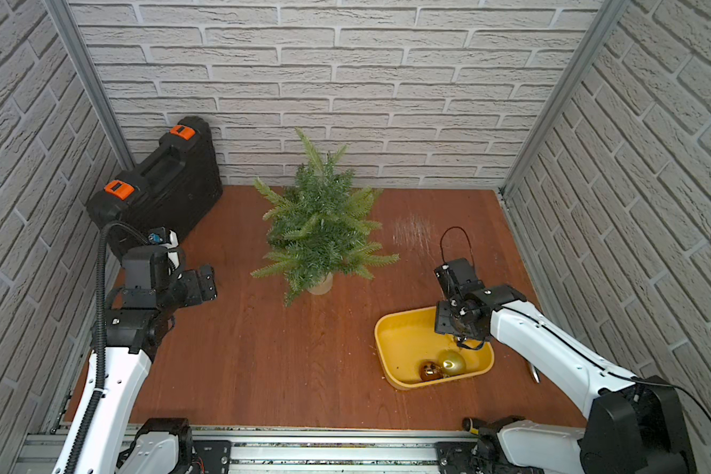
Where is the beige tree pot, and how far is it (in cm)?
(326, 285), 97.0 cm
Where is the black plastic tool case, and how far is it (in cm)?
(171, 186), 93.5 cm
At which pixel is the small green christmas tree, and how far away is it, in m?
(315, 231), 0.828 m
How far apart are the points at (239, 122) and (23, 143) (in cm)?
51.8
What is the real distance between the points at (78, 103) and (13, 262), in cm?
42.5
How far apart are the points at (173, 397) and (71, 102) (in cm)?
72.1
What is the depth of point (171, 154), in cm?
93.3
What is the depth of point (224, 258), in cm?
106.3
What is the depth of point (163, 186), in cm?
91.9
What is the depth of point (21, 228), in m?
0.749
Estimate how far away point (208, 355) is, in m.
0.896
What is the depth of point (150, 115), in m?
1.068
